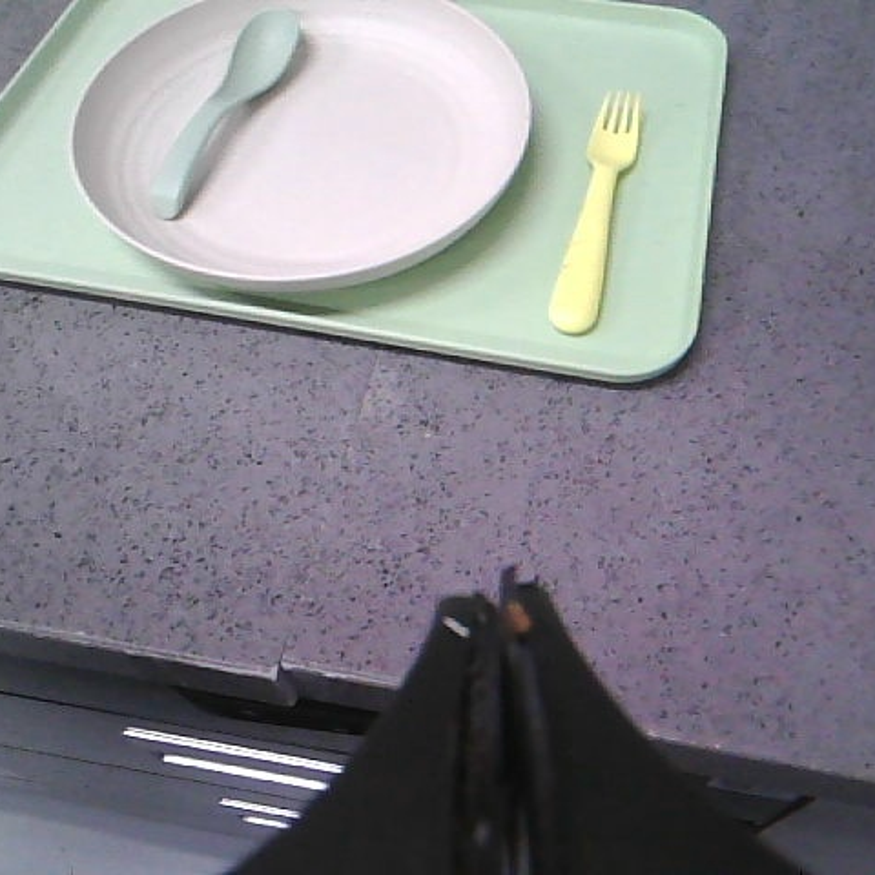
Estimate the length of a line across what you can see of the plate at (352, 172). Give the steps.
Actual size ≈ 21.6 cm
Opposite edges: (72, 146), (524, 146)
Size in the image = 524 - 72 = 452 px
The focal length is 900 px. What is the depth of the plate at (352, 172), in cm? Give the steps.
Depth = focal length * actual size / size in the image = 900 * 21.6 / 452 = 43.0 cm
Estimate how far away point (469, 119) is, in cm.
47.0
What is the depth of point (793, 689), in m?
0.320
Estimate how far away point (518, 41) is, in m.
0.516
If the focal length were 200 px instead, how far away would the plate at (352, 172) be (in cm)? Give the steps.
Depth = focal length * actual size / size in the image = 200 * 21.6 / 452 = 9.6 cm
